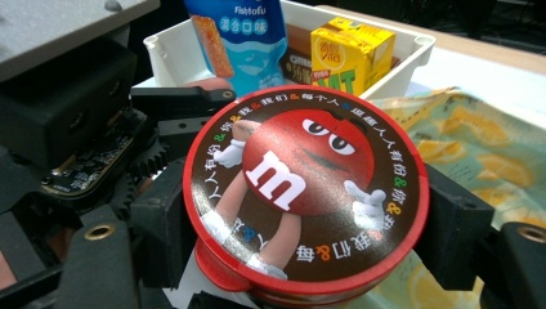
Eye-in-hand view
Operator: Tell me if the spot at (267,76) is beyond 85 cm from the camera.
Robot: No
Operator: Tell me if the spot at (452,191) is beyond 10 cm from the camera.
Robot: No
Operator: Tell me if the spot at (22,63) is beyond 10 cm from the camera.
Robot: No
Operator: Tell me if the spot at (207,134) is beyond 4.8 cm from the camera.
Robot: Yes
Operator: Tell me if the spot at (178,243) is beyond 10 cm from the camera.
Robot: No
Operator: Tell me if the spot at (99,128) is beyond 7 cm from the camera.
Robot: Yes
